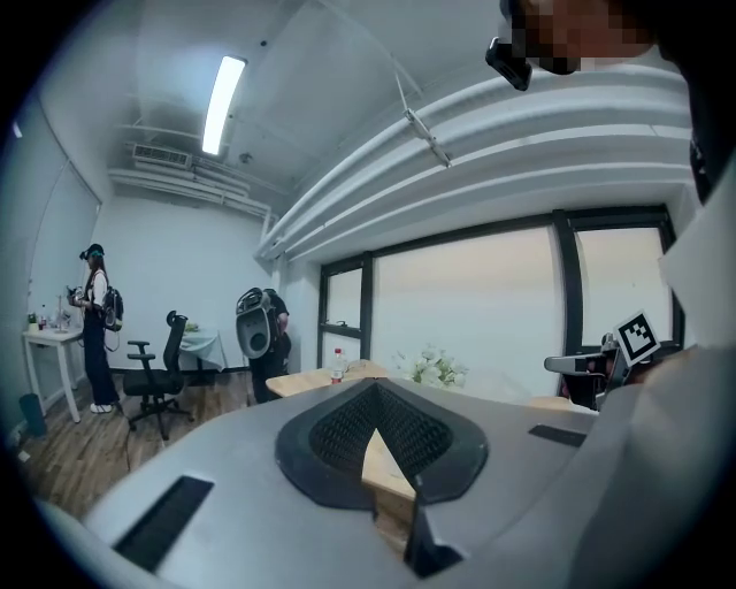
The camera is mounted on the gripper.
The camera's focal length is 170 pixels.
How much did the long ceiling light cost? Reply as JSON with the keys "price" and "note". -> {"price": null, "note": "The photo can't show what the ceiling light cost."}
Estimate how far from the lens point column 307, row 166 is. [m] -> About 2.073 m
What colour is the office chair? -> The office chair is black.
Let me know the depth of the spot at column 434, row 367. [m] -> About 0.412 m
How far into the scene is point column 493, row 243, counting from the camera in m? -> About 1.041 m
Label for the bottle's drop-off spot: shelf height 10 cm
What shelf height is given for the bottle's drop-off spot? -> The shelf height given is 10 cm.
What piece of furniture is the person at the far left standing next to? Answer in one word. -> Table
